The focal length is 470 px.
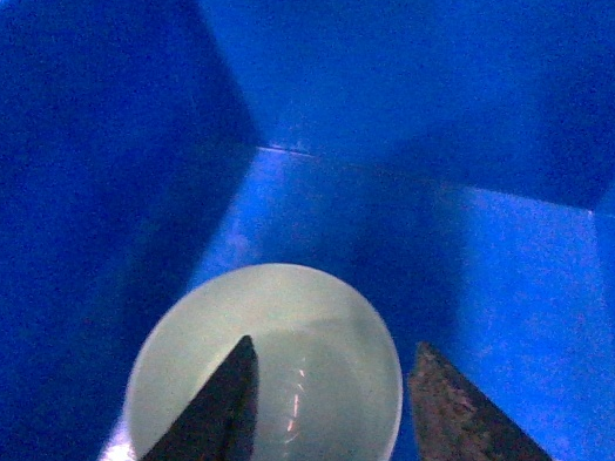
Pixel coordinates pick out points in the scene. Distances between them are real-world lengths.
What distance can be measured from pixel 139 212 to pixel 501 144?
0.259 metres

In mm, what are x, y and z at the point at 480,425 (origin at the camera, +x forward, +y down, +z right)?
(75, 31, 27)

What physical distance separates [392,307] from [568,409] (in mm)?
108

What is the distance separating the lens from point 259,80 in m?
0.335

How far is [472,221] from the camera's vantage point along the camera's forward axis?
0.339 m

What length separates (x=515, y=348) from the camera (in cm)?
28.0

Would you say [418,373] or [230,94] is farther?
[230,94]

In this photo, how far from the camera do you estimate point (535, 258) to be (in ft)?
1.053

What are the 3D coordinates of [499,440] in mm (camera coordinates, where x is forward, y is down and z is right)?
(72, 32, 29)

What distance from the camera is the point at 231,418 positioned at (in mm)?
75

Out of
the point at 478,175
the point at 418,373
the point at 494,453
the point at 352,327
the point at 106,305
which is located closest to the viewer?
the point at 494,453

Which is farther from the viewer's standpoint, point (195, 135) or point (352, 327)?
point (195, 135)

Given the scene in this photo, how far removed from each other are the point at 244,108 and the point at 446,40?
0.508 ft

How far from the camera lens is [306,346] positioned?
24.9cm

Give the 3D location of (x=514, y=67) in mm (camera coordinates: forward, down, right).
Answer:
(288, -98, 124)

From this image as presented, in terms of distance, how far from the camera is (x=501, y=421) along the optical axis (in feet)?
0.253

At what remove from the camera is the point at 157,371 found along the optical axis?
203 mm

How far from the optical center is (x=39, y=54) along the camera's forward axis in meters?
0.204

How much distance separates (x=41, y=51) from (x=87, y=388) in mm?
170

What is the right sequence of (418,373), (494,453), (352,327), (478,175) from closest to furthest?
(494,453)
(418,373)
(352,327)
(478,175)

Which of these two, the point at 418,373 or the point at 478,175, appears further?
the point at 478,175

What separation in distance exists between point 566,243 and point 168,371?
0.275 metres

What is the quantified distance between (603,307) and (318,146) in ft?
0.737
